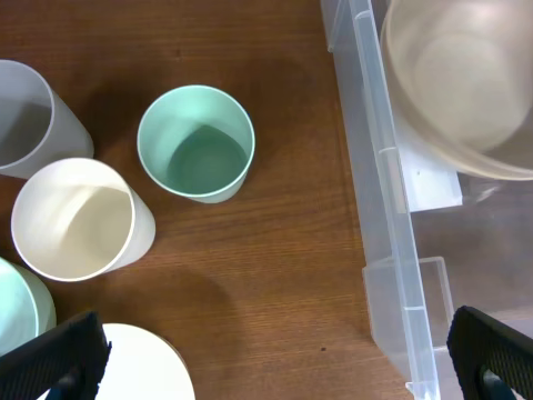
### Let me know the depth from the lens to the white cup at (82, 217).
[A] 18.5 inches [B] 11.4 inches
B

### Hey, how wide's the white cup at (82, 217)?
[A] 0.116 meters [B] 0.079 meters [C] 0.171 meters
B

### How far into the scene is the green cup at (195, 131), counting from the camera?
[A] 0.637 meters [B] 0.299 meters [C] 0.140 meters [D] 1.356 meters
B

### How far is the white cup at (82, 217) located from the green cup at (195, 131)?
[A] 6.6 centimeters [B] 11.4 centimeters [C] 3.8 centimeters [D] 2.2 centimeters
B

